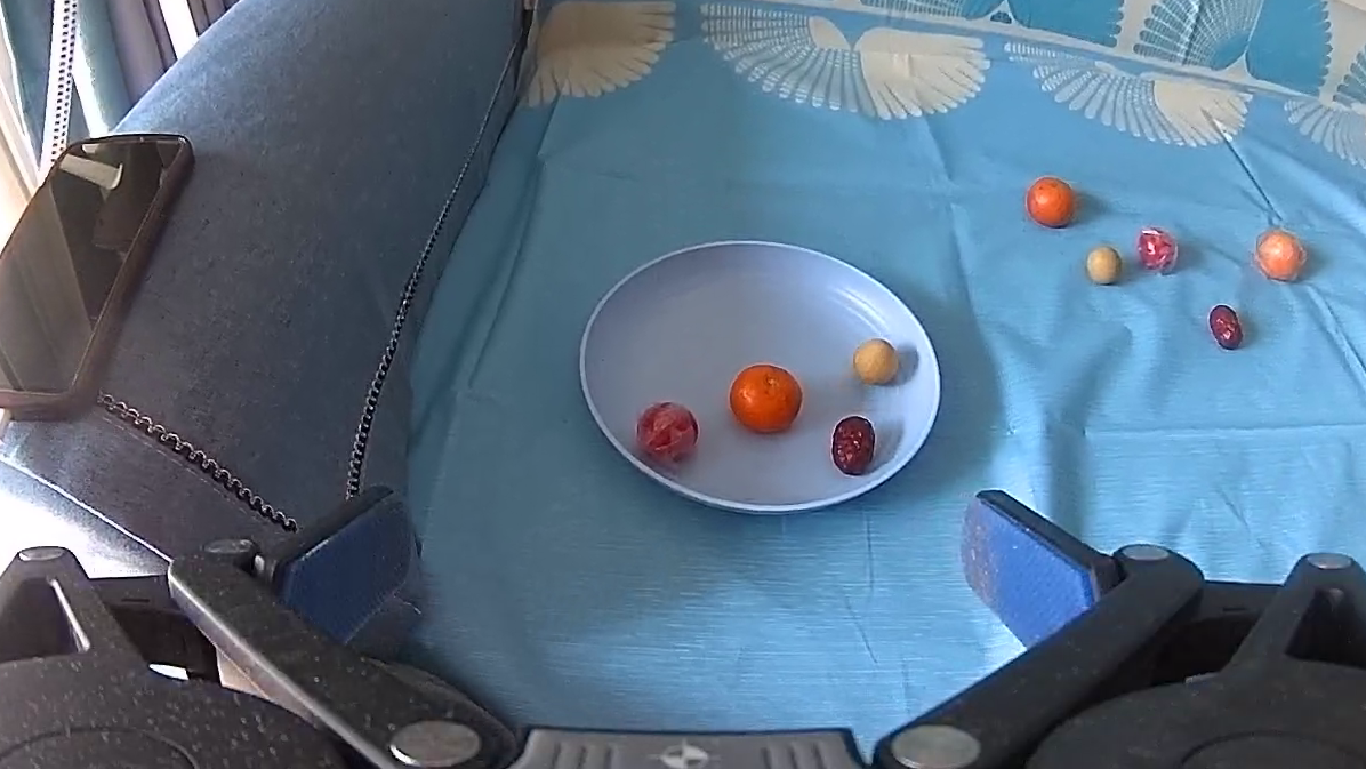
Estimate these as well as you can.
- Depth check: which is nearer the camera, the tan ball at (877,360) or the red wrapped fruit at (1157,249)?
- the tan ball
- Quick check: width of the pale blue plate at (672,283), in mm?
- 199 mm
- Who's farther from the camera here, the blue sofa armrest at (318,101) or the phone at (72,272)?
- the blue sofa armrest
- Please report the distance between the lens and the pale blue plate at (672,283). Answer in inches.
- 20.4 in
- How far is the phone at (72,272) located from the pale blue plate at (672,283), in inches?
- 13.3 in
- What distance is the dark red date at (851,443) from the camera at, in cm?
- 43.1 cm
